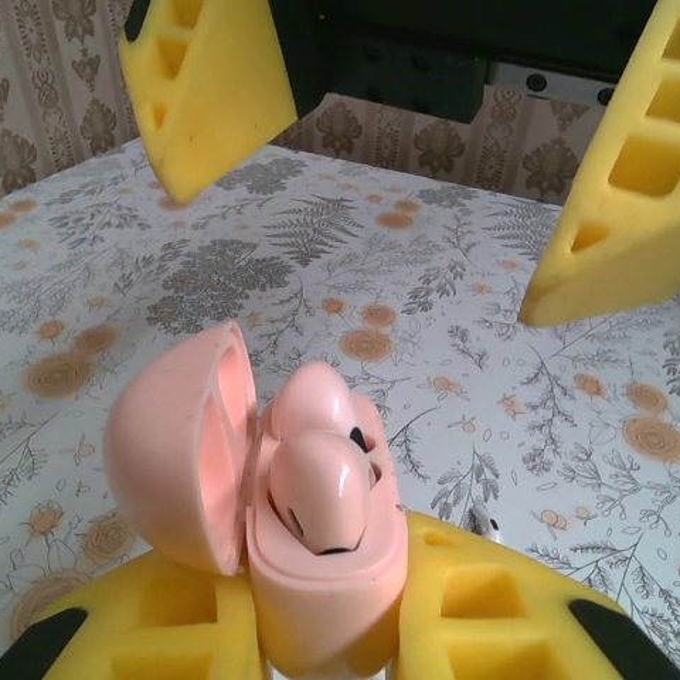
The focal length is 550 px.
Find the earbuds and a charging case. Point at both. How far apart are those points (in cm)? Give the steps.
Earbuds: at (319, 489), depth ≈ 6.5 cm
Charging case: at (333, 584), depth ≈ 6.1 cm
Gap in the image plane ≈ 1.0 cm
Depth gap = 6.5 - 6.1 = 0.4 cm
Straight-line distance = sqrt(gap in the image plane^2 + depth gap^2) = sqrt(1.0^2 + 0.4^2) = 1.1 cm
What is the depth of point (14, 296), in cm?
45.2
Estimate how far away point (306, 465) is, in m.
0.07
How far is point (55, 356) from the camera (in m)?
0.40
